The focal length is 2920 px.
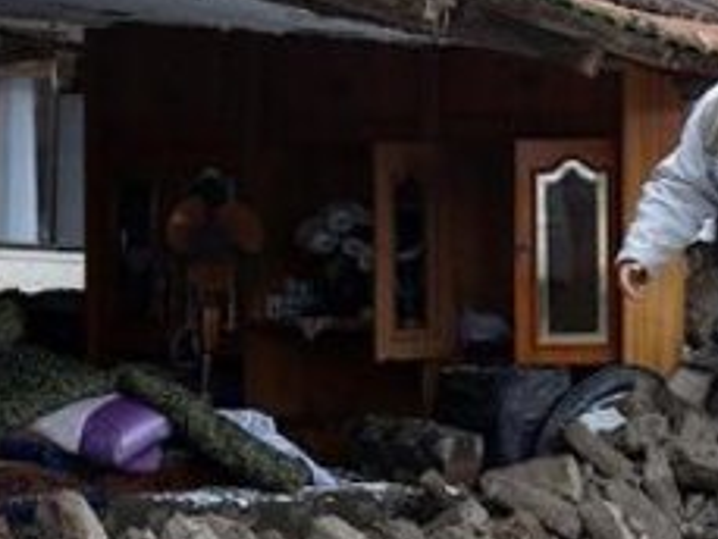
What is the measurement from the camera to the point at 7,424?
30.1ft

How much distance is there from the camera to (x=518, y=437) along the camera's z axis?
971cm

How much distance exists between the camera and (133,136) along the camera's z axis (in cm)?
1162

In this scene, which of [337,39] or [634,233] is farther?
[337,39]

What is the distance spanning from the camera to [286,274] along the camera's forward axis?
1103cm

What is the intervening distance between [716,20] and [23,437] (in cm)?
263

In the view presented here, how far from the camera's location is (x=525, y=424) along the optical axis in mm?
9742

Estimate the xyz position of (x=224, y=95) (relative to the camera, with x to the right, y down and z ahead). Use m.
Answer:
(-0.52, -0.67, 11.20)

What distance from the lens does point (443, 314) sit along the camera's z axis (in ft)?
34.0

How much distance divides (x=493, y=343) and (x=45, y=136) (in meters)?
9.77

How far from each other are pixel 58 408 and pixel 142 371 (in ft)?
1.22

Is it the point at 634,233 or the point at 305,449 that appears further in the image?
the point at 305,449

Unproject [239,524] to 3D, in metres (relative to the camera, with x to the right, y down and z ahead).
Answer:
(-0.33, 0.71, 8.13)

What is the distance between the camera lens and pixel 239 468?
9.09 metres

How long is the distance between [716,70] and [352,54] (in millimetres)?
1839

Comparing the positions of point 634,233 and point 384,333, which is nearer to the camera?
point 634,233

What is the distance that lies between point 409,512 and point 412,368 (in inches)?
71.6

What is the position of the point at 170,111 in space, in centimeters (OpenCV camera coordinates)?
(-74, -62, 1144)

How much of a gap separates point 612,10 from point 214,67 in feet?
8.98

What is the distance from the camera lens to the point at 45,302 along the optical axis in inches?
486

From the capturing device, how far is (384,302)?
10297 millimetres
